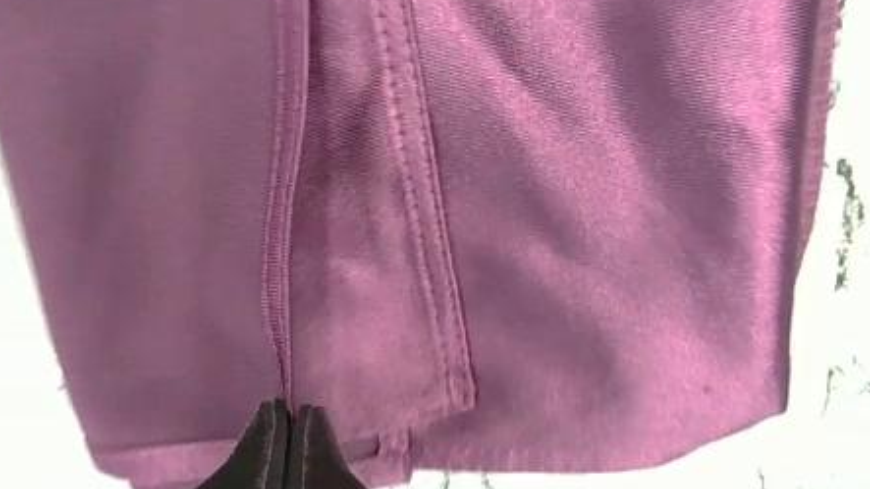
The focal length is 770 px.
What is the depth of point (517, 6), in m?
0.15
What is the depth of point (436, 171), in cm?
16.0
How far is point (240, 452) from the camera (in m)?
0.12
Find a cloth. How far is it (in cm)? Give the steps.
Location: (427, 140)
Edge pixels: (10, 180), (817, 180)
Size in the image = 817 - 10 = 807 px
Actual size ~ 17.2 cm
Depth = focal length * actual size / size in the image = 770 * 17.2 / 807 = 16.4 cm
